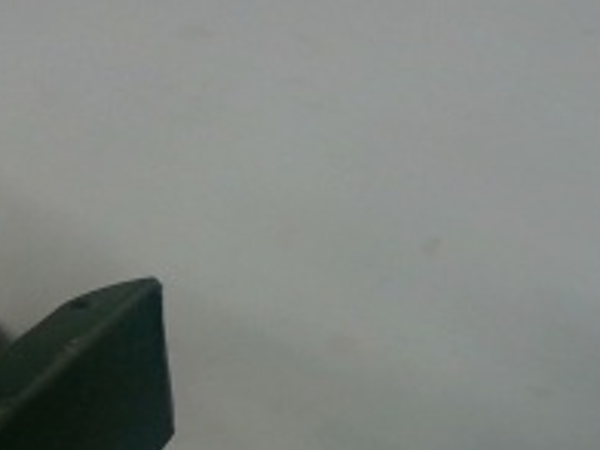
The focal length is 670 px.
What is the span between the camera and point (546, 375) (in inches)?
6.79

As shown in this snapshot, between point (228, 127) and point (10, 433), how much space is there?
0.202 meters

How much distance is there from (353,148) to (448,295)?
2.76 inches

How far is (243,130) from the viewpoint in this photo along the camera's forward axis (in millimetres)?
257

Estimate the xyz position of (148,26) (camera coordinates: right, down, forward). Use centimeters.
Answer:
(-6.4, -8.7, 31.1)

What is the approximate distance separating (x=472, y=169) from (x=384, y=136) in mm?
36

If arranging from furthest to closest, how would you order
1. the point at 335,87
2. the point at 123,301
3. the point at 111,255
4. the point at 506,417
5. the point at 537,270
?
the point at 335,87 → the point at 111,255 → the point at 537,270 → the point at 506,417 → the point at 123,301

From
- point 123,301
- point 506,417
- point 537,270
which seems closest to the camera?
point 123,301

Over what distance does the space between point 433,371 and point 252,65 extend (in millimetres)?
153

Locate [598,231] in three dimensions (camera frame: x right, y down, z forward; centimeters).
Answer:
(9.3, 0.2, 19.5)

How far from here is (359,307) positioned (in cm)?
19.9

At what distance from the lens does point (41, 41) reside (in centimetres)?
31.9

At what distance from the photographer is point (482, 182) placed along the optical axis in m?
0.217

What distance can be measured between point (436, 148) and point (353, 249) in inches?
1.94

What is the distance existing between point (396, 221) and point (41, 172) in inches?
5.39

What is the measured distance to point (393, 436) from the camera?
0.173 meters

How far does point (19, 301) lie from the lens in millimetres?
231

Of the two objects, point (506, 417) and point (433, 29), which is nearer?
point (506, 417)

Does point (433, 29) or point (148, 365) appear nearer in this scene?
point (148, 365)

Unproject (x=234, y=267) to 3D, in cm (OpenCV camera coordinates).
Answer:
(-2.0, 1.4, 21.9)

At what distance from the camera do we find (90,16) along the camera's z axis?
0.324m

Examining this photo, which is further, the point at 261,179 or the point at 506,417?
the point at 261,179

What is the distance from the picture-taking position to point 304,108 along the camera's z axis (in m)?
0.257
